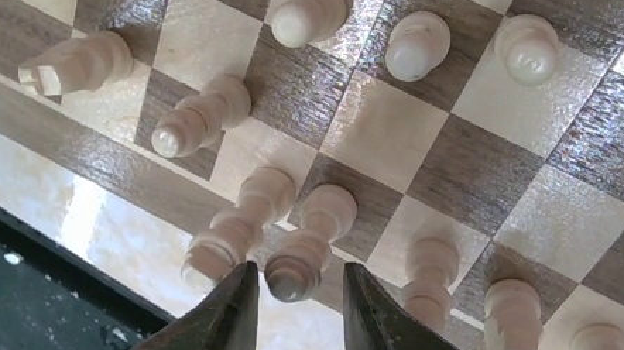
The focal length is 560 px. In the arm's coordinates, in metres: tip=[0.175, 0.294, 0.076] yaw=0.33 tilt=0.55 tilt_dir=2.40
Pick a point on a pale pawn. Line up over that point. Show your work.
Pale pawn: pixel (294, 270)
Where the gripper would land: (300, 275)
Error right in the image ≈ -0.001 m
Error up in the image ≈ 0.003 m
Image right, in the arm's axes = (cos(yaw), sin(yaw)) = (cos(0.33), sin(0.33)) = (0.946, 0.324)
Image up, in the arm's axes = (-sin(yaw), cos(yaw)) = (-0.324, 0.946)
Move = error right × image right + error up × image up = -0.001 × (0.946, 0.324) + 0.003 × (-0.324, 0.946) = (-0.002, 0.003) m
Target = tip + move = (0.175, 0.294) + (-0.002, 0.003) = (0.173, 0.297) m
Distance to move = √((-0.002)² + 0.003²) = 0.004 m
Lined up before the move (within 0.02 m)? 0.004 < 0.02, so yes
